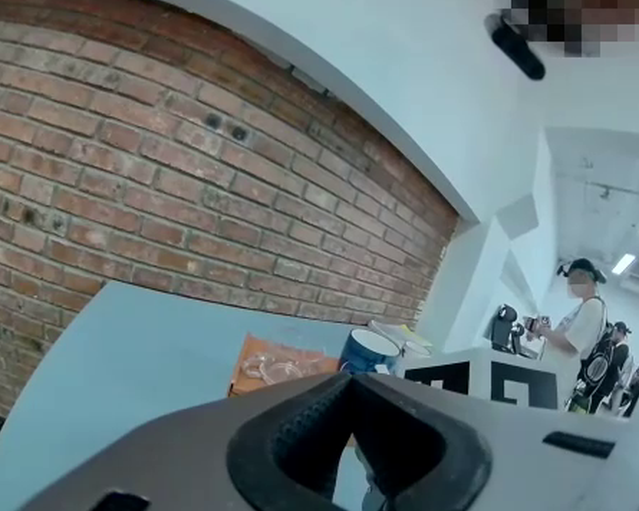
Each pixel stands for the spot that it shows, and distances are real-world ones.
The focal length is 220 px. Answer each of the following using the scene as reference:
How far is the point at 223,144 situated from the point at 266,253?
30.2 cm

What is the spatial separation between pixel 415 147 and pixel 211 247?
0.67m

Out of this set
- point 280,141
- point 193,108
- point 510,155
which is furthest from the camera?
point 510,155

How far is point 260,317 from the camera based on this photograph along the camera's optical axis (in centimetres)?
59.2

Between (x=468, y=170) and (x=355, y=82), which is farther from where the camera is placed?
(x=468, y=170)

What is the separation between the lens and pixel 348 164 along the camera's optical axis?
0.66m

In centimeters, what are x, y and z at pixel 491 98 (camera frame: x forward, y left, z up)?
(73.7, -80.3, 79.0)

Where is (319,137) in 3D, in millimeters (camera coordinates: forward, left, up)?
(594, 5, 344)

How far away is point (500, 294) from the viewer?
172.5 cm

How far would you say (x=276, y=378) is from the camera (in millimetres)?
248

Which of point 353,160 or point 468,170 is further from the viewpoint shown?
point 468,170

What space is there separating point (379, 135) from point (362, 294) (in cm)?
58.4

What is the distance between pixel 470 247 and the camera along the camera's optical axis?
930 mm

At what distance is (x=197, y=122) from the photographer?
45.0 cm

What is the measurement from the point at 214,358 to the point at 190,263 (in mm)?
269

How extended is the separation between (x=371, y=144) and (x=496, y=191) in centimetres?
73.2

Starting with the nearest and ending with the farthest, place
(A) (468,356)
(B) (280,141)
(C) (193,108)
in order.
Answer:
1. (A) (468,356)
2. (C) (193,108)
3. (B) (280,141)

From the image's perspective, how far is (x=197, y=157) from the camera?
0.47 m

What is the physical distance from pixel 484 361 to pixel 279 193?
583mm

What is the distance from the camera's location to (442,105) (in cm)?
60.1

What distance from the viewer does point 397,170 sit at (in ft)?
2.47

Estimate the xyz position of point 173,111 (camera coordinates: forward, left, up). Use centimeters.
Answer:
(41.7, 34.6, 33.7)

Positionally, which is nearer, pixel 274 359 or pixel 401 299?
pixel 274 359
